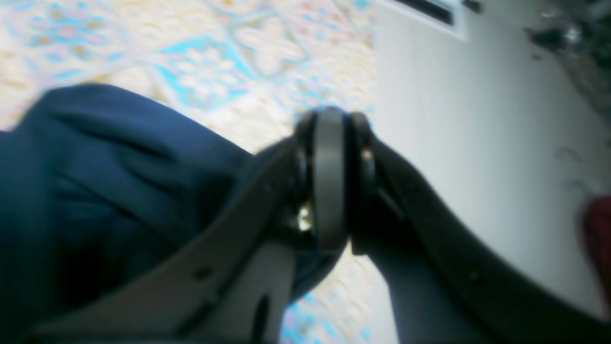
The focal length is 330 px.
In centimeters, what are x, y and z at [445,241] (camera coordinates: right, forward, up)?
(2.7, 6.3, -1.3)

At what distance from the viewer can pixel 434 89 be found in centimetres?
49.3

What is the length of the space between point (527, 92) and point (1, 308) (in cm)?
75.0

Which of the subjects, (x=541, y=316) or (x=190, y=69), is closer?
(x=541, y=316)

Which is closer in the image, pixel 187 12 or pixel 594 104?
pixel 187 12

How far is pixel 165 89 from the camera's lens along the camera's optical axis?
34.5 centimetres

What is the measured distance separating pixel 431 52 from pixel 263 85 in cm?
30.4

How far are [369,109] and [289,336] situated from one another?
0.912ft

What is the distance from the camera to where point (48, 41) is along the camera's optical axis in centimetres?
32.2

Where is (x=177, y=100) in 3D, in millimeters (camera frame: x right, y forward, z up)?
(-127, 346, 72)

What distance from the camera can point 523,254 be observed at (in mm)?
447

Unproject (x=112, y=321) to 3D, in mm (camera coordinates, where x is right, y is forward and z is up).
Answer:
(-27, 52, -21)

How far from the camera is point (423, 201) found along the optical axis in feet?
0.24

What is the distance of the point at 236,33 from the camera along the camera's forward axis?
39.7 centimetres

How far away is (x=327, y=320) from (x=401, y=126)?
0.26m

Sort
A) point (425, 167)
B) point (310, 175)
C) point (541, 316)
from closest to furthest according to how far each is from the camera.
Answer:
point (541, 316)
point (310, 175)
point (425, 167)

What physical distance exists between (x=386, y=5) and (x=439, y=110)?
194mm

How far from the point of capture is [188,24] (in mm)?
379

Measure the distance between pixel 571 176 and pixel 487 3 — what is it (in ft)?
1.25

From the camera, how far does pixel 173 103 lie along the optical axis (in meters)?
0.34

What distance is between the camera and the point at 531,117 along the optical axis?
56.6cm

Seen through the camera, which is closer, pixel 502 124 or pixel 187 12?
pixel 187 12

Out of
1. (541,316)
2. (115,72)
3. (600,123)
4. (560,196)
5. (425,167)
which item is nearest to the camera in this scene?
(541,316)
